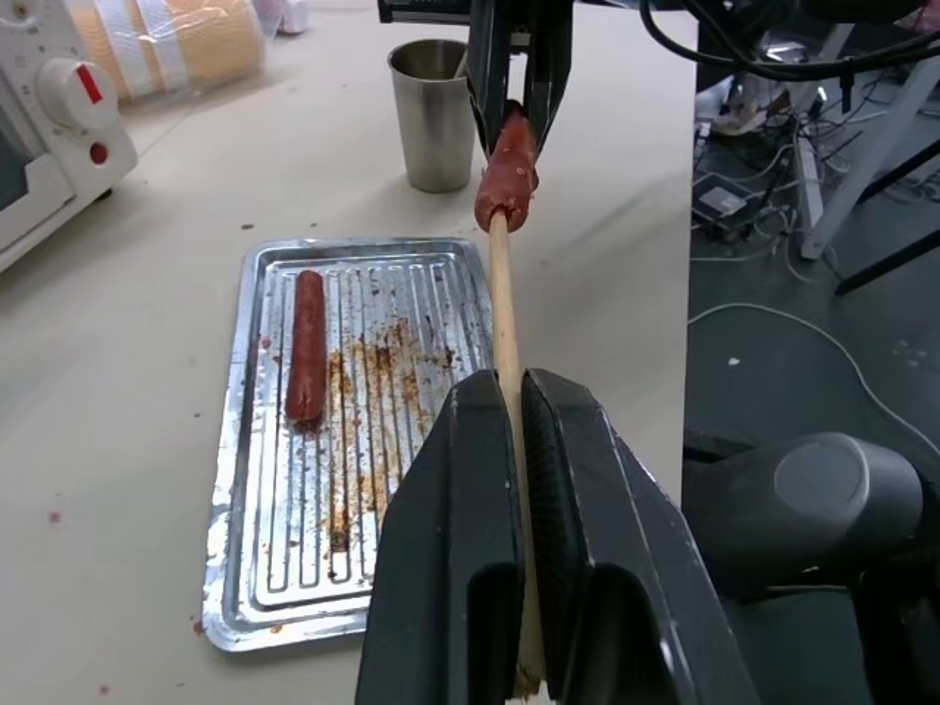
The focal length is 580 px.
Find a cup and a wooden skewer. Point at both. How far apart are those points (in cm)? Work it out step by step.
Cup: pixel (432, 115), depth: about 36.4 cm
Wooden skewer: pixel (503, 316), depth: about 11.7 cm
Offset in the image plane: about 14.6 cm
Depth offset = 36.4 - 11.7 = 24.7 cm
Straight-line distance = sqrt(offset in the image plane^2 + depth offset^2) = sqrt(14.6^2 + 24.7^2) = 28.7 cm
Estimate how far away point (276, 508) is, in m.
0.241
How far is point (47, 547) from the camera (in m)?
0.235
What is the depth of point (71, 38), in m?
0.322
